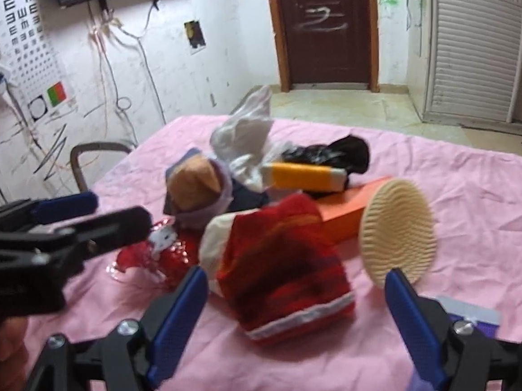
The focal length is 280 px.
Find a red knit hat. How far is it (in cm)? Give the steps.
Pixel: (282, 262)
Opposite edges: (255, 211), (303, 333)
Size in pixels = sqrt((303 - 255)^2 + (333 - 211)^2) = 131 px
Real size ≈ 6.8 cm
Distance from the camera = focal length * real size / size in pixels = 280 * 6.8 / 131 = 14.5 cm
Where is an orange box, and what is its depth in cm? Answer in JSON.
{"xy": [345, 208], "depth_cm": 18.1}
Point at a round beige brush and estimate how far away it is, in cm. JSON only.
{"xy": [399, 231], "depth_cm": 15.9}
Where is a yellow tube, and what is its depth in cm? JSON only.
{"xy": [305, 177], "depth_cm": 19.0}
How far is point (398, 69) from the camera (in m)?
2.130
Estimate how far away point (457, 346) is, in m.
0.064
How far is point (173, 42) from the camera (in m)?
1.249
